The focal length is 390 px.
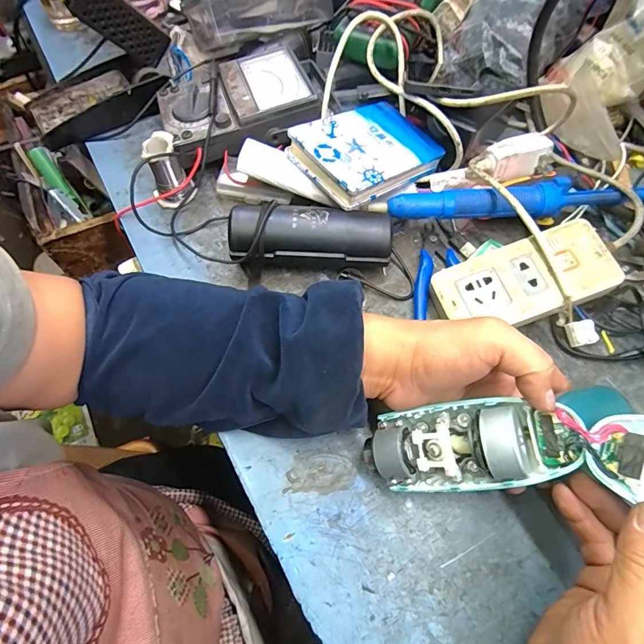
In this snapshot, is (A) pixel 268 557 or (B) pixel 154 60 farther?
(A) pixel 268 557

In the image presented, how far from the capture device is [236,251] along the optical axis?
1.198ft

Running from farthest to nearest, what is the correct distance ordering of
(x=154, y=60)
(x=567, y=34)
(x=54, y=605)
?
(x=567, y=34)
(x=154, y=60)
(x=54, y=605)

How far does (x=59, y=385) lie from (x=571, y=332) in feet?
1.286

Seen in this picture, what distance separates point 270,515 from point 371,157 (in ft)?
1.078

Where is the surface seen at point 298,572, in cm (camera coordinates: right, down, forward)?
(-1.7, 18.0, 28.4)

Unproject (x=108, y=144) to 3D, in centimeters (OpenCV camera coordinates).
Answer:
(-25.5, -21.2, 47.1)

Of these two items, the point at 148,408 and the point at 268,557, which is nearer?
the point at 148,408

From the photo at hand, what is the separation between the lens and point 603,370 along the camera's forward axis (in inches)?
14.32

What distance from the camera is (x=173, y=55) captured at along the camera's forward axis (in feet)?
1.538

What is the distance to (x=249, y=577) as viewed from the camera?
0.466m

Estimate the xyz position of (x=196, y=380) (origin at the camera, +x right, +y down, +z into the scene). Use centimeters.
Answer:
(-8.9, 4.2, 28.0)

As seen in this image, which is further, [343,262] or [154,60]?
[154,60]

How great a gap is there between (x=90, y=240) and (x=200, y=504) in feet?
1.239

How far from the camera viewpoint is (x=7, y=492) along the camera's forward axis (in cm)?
21.3

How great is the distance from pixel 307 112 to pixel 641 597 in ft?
1.476

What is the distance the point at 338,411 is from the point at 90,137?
1.458 ft

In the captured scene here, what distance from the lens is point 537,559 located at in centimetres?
29.4

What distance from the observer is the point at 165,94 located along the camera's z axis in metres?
0.456

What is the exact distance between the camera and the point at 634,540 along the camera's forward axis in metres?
0.203

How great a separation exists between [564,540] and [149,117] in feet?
1.956

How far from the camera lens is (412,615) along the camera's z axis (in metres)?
0.275

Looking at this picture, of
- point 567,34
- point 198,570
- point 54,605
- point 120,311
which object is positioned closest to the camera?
point 54,605
